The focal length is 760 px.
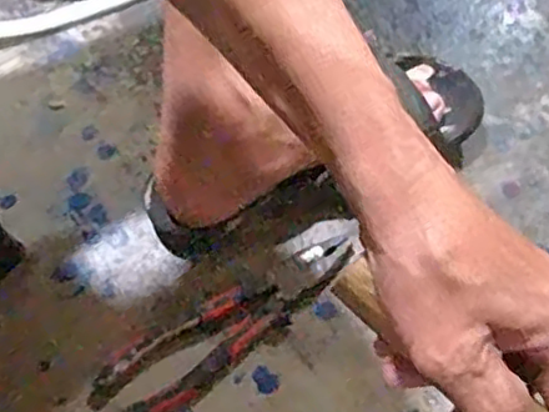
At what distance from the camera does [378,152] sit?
0.921ft

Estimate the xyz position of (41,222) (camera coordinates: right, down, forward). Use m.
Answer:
(-0.179, 0.015, 0.602)

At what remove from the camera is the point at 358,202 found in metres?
0.290

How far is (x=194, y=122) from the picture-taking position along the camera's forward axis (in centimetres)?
51.5

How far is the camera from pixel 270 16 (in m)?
0.290

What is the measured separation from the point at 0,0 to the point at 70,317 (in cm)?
30.7

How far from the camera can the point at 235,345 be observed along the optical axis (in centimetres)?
54.2

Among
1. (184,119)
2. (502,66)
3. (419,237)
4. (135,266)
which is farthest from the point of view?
(502,66)

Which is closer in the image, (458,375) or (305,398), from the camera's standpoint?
(458,375)

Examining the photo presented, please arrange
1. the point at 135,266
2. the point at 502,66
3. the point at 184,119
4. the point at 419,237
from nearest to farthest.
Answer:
the point at 419,237 → the point at 184,119 → the point at 135,266 → the point at 502,66

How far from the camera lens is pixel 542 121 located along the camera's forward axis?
2.052 feet

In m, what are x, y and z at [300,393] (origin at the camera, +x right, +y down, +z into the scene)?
(0.018, 0.133, 0.525)

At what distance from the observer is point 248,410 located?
0.522 m

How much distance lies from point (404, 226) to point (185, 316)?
30.9 centimetres

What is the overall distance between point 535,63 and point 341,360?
316mm

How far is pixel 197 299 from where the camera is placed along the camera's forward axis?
1.840ft

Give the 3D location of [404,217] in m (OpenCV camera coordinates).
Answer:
(0.048, 0.005, 0.278)

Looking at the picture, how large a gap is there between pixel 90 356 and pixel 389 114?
0.344m

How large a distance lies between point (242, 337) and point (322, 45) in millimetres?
302

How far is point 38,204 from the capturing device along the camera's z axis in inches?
24.04

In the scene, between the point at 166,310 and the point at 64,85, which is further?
the point at 64,85

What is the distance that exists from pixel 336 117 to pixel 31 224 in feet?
1.255

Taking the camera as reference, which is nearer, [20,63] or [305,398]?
[305,398]
